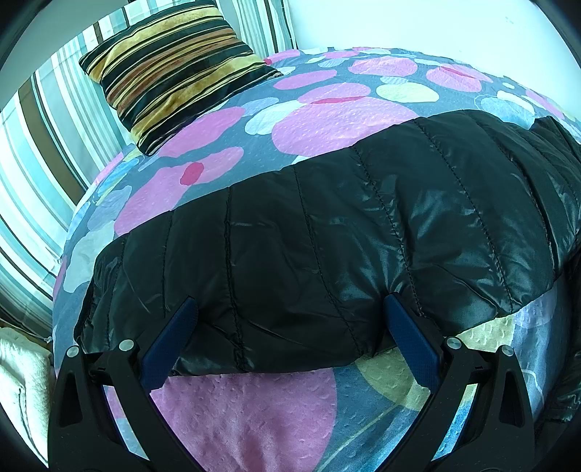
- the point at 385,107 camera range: 22 cm
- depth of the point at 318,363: 8 cm
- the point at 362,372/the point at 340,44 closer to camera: the point at 362,372
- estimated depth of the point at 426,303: 9 cm
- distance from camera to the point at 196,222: 13 cm
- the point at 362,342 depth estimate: 9 cm
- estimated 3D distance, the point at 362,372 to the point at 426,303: 4 cm
